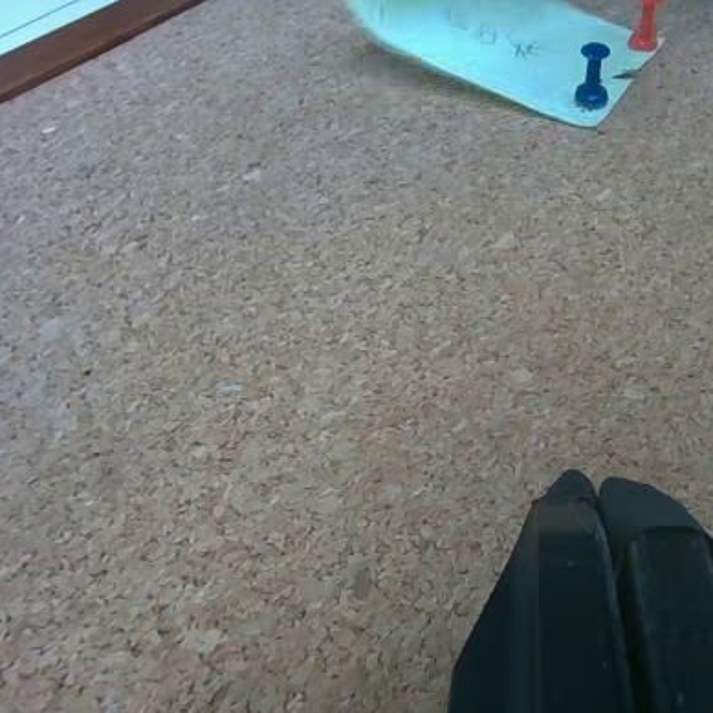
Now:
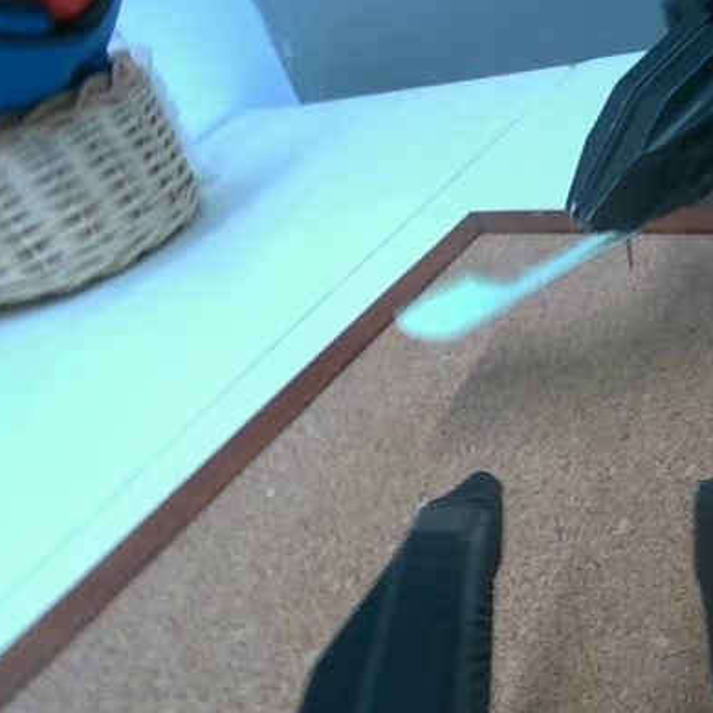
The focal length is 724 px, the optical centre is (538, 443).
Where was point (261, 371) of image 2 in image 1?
[77, 0]
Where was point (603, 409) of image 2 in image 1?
[512, 112]
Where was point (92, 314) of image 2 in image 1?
out of view
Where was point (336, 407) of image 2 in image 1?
[164, 49]
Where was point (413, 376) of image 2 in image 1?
[277, 33]
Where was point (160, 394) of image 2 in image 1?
out of view
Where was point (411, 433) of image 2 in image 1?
[258, 95]
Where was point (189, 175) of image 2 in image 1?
out of view
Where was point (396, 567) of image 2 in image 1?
on the gripper
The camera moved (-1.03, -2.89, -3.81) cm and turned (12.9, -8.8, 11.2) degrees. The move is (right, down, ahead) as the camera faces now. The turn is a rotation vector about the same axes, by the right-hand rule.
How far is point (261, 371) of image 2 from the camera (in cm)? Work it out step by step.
In image 1: (77, 0)
Lens distortion: too large to triangulate
Estimated depth ≈ 32.3 cm
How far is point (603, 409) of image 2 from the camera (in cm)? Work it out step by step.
In image 1: (512, 112)
Lens distortion: small
With the camera's turn undone = (512, 112) rotated by (-12.9, 8.8, -11.2) degrees = (577, 293)
Shift in y = 293 − 409 = -116 px
Pixels from centre = 293 − 443 = -150 px
Depth = (focal length × move down − pixels from centre × move ahead) / shift = (724 × (-2.89) − (-150) × (-3.81)) / (-116) = (-2092.36 − 571.5) / (-116) = -2663.86 / (-116) = 23.0 cm
